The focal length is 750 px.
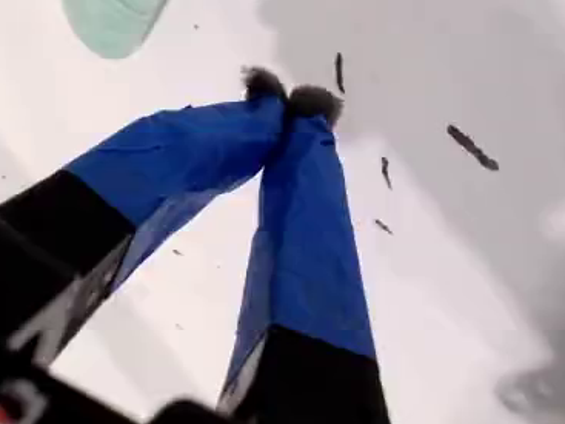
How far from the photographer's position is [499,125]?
0.705 feet

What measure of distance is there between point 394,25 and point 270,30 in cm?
4.5

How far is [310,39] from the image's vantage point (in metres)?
0.239

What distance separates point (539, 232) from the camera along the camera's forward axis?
22.0 centimetres

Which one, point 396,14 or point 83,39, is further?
point 83,39

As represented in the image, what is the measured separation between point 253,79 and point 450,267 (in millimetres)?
91

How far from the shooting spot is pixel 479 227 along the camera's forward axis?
0.756 ft

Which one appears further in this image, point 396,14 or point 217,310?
point 217,310

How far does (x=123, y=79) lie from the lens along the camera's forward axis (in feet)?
0.962

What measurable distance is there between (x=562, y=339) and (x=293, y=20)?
0.128m

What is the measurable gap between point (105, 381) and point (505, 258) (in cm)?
22.7

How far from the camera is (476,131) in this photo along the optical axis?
21.9 centimetres

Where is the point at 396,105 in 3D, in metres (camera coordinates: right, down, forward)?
(0.035, -0.033, 0.230)

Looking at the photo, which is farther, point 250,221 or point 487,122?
point 250,221

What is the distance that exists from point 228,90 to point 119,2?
1.93 inches

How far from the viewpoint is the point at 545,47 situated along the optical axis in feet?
0.657

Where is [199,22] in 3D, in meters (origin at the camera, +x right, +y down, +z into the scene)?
(-0.029, -0.067, 0.262)

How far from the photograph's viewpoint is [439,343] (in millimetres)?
254

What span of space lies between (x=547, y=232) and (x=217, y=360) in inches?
6.23

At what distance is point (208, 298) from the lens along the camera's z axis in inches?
12.37

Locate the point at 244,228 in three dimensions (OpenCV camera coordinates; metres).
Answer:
(-0.015, 0.006, 0.286)
